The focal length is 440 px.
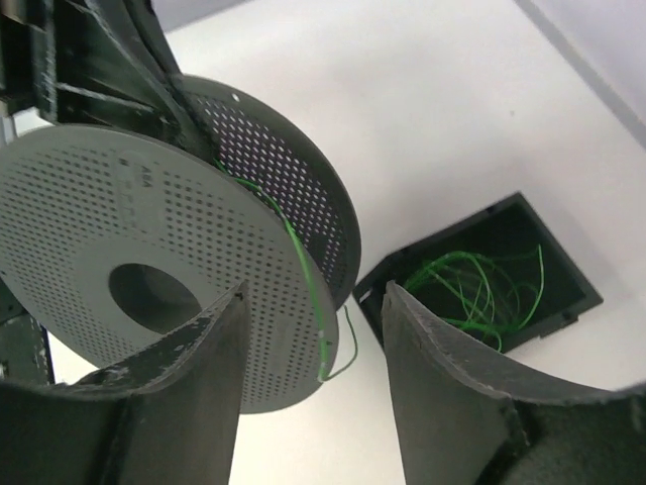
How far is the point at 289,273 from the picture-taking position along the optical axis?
185 millimetres

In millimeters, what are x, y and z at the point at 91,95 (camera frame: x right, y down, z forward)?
(-115, -73, 214)

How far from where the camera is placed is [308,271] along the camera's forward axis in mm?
181

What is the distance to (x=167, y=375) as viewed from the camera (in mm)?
75

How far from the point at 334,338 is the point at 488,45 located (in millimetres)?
520

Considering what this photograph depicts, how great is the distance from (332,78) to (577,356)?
0.431 metres

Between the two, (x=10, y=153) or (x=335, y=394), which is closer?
(x=10, y=153)

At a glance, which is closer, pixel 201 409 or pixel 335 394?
pixel 201 409

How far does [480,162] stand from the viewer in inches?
19.93

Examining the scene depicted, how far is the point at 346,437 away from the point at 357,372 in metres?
0.060

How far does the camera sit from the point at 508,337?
0.353 metres

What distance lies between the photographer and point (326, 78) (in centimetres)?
57.6

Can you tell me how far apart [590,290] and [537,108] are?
264mm

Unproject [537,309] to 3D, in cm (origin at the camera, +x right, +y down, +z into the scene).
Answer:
(20.6, 6.5, 41.8)

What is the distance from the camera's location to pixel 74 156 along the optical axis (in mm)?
174

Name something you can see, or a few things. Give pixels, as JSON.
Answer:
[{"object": "cables", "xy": [475, 283]}]

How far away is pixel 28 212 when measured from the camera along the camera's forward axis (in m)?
0.203
